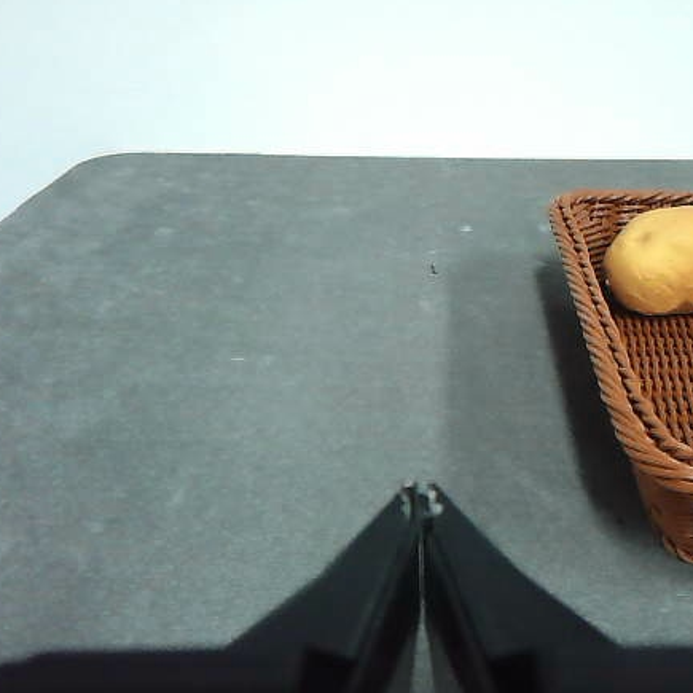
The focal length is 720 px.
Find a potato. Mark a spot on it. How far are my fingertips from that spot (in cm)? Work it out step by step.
Where the fingertips would meet: pixel (420, 508), depth: about 13.3 cm
Potato: pixel (684, 257), depth: about 39.5 cm
Ahead = object depth - fingertip depth = 39.5 - 13.3 = 26.2 cm
Right of the fingertips: about 14.3 cm
Down from the fingertips: about -8.4 cm
Total distance = sqrt(ahead^2 + right^2 + down^2) = sqrt(26.2^2 + 14.3^2 + (-8.4)^2) = 31.0 cm
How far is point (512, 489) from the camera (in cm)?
30.7
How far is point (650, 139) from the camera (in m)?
0.751
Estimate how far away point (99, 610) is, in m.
0.252
